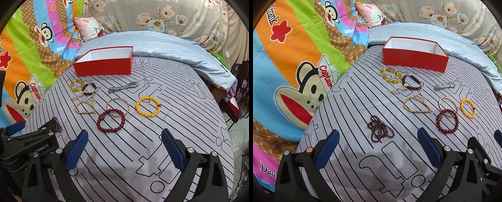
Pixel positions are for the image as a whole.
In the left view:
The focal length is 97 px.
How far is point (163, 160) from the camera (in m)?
0.15
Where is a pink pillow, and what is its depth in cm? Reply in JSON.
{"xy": [90, 28], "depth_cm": 75.4}
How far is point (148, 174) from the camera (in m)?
0.13
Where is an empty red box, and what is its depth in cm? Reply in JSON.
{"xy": [103, 67], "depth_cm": 32.4}
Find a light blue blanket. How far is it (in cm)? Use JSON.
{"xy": [163, 46], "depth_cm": 53.8}
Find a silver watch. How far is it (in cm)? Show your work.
Location: (123, 88)
Opposite edges: (108, 90), (138, 83)
Size in the image = sqrt((138 - 108)^2 + (90 - 83)^2) = 31 px
Real size: about 9.3 cm
Distance = focal length * real size / size in the image = 97 * 9.3 / 31 = 29.1 cm
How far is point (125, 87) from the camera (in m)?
0.29
